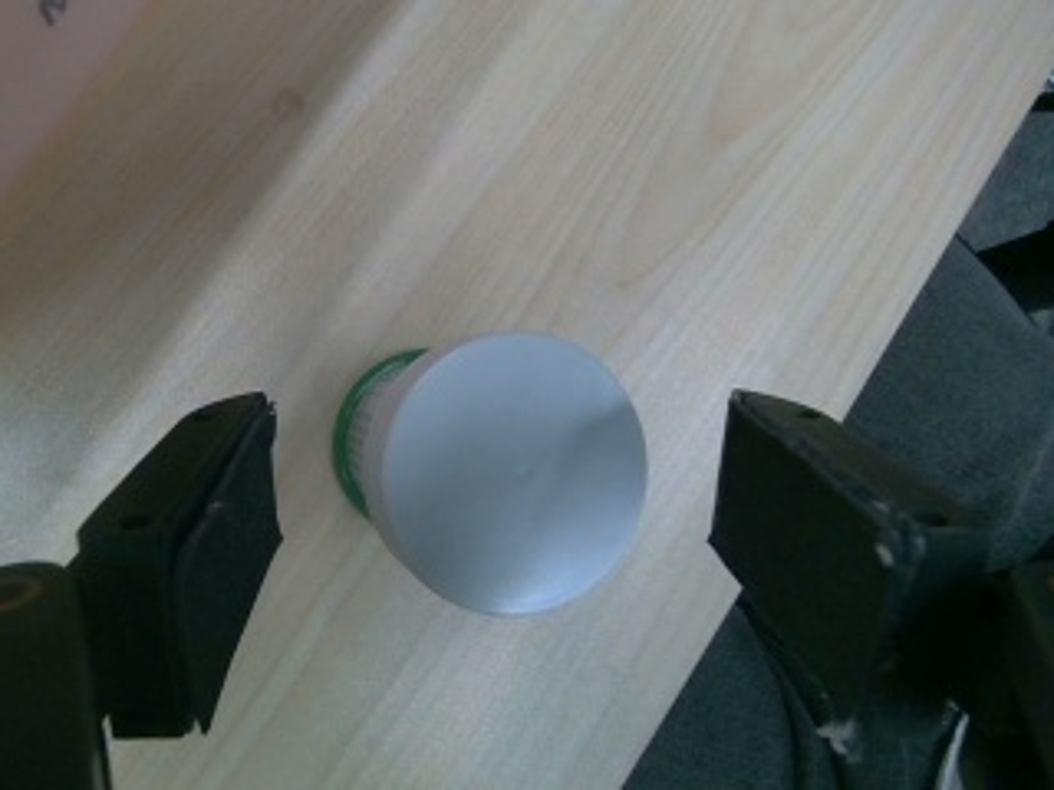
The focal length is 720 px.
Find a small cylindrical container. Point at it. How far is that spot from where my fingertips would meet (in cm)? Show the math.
Where the fingertips would meet: at (489, 442), depth ≈ 11.4 cm
Small cylindrical container: at (505, 472), depth ≈ 10.0 cm
Ahead = object depth − fingertip depth = 10.0 − 11.4 = -1.4 cm
Right of the fingertips ≈ 0.1 cm
Down from the fingertips ≈ 0.3 cm
Total distance = √(ahead² + right² + down²) = √((-1.4)² + 0.1² + 0.3²) = 1.4 cm
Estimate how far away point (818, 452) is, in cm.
8.1
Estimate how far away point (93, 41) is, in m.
0.123
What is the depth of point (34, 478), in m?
0.132
